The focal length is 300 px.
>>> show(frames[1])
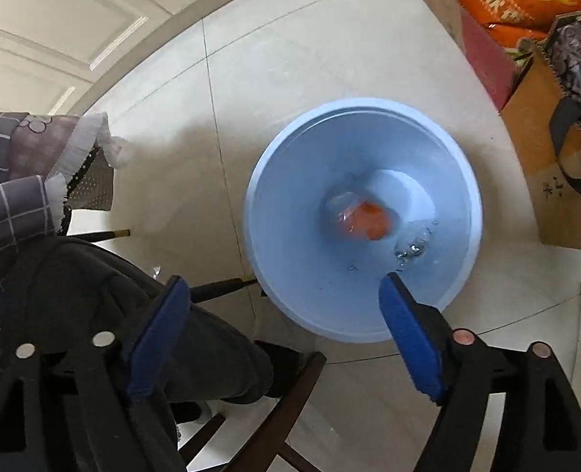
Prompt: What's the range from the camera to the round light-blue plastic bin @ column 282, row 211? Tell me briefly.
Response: Looks like 15.1 inches.

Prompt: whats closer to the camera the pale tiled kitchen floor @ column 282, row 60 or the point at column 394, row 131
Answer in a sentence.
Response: I'd say the point at column 394, row 131.

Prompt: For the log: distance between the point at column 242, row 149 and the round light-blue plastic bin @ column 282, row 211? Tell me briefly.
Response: Best guess: 12.4 inches.

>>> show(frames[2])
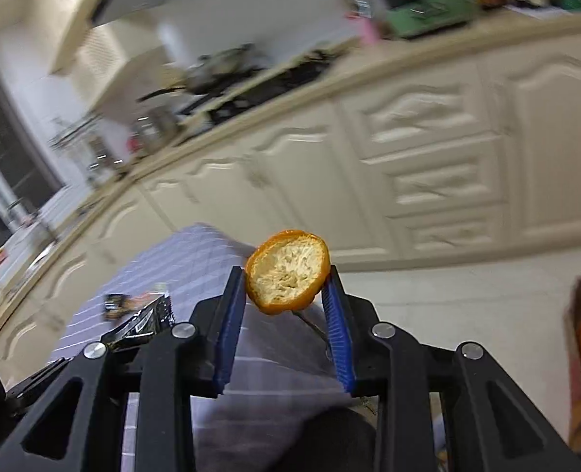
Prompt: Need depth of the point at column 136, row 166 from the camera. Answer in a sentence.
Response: Its depth is about 68.9 inches.

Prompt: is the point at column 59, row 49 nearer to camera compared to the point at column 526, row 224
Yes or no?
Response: no

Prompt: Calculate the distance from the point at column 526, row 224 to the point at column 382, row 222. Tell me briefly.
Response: Approximately 20.3 inches.

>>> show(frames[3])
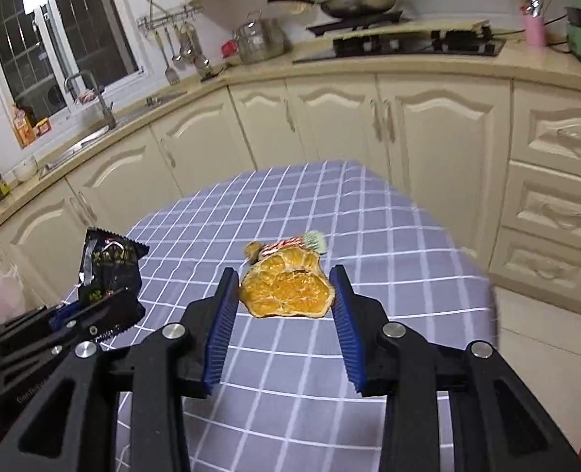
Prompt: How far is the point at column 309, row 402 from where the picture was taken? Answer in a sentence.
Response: It's 8.1 inches away.

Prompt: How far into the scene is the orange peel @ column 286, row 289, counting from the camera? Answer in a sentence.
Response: The orange peel @ column 286, row 289 sits about 4.7 inches away.

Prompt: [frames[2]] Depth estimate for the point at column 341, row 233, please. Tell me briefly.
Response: Close to 44.1 inches.

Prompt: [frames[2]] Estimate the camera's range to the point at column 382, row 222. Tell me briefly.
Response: Close to 39.2 inches.

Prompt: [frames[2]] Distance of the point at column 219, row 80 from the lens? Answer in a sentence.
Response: That's 44.1 inches.

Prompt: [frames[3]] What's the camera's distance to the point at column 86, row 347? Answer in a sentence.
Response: It's 2.7 inches away.

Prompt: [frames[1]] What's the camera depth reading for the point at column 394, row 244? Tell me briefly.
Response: Approximately 18.5 inches.

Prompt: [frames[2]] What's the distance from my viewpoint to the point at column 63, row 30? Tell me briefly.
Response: About 41.0 inches.

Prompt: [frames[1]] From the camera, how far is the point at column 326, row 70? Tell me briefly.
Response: 21.9 inches.

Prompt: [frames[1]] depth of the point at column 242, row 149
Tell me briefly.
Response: Roughly 25.1 inches from the viewpoint.

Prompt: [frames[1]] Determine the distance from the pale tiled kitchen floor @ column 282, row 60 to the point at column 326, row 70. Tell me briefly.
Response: Looks like 4.4 inches.

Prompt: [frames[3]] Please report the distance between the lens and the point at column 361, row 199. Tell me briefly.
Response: Close to 15.2 inches.

